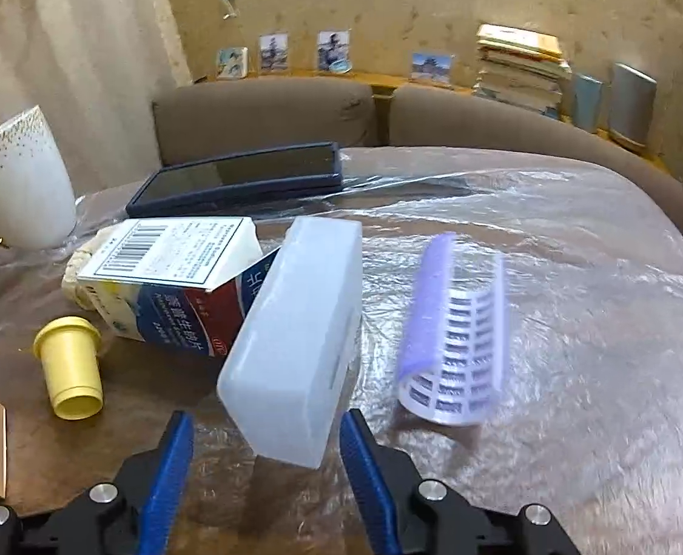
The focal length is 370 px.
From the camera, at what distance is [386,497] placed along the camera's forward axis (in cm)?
7.3

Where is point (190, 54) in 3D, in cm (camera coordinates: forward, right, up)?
(139.5, -61.7, 105.1)

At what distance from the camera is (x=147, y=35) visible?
3.830 ft

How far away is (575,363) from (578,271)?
0.228ft

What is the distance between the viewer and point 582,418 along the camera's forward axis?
13.1cm

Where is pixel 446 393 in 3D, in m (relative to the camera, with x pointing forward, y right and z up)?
(0.136, 0.042, -0.043)

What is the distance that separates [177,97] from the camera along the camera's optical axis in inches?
49.48

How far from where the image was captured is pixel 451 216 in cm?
22.9

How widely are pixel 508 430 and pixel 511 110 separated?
0.932m

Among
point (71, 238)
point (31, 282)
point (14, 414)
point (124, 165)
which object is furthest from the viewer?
point (124, 165)

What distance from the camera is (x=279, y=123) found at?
44.21 inches

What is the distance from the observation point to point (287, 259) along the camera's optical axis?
4.97 inches

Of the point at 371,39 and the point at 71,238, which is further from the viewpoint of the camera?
the point at 371,39

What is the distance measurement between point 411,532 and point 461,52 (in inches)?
49.34

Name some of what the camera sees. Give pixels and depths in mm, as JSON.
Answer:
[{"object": "tilted translucent white plastic box", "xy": [295, 336], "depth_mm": 102}, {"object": "medicine carton", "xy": [171, 281], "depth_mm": 133}, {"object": "fallen yellow cap", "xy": [71, 372], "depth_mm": 127}]

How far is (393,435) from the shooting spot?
132mm

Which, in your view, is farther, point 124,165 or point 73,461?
point 124,165

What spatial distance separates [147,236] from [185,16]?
1.691m
